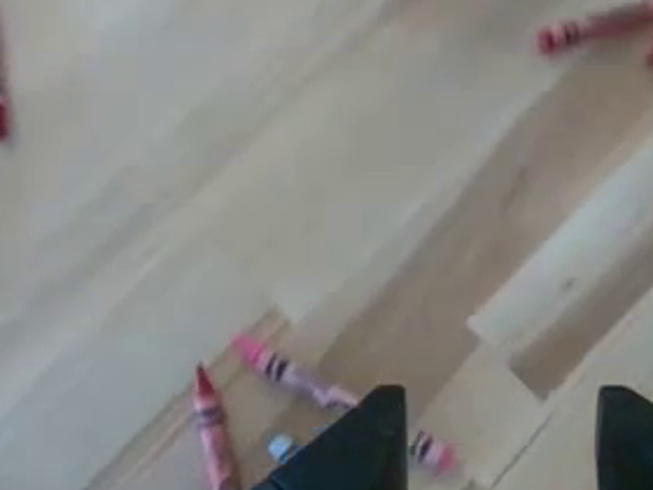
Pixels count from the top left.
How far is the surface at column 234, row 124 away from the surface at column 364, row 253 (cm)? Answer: ~7.1 cm.
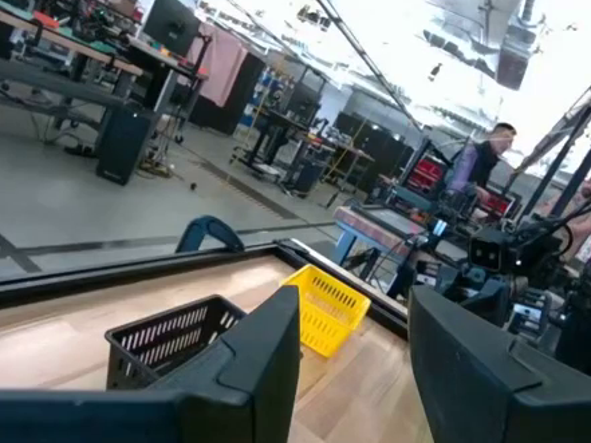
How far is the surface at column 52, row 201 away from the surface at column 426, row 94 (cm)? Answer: ~417.1 cm.
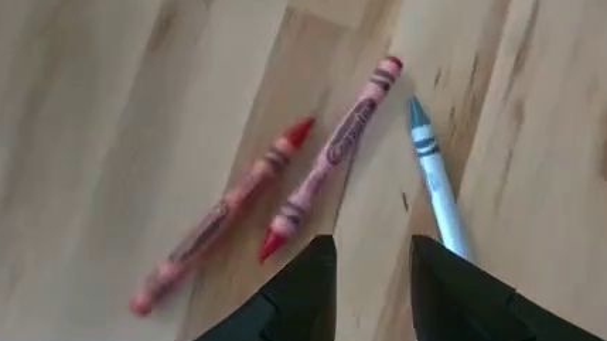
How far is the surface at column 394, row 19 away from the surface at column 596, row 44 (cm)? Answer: ~9.1 cm.
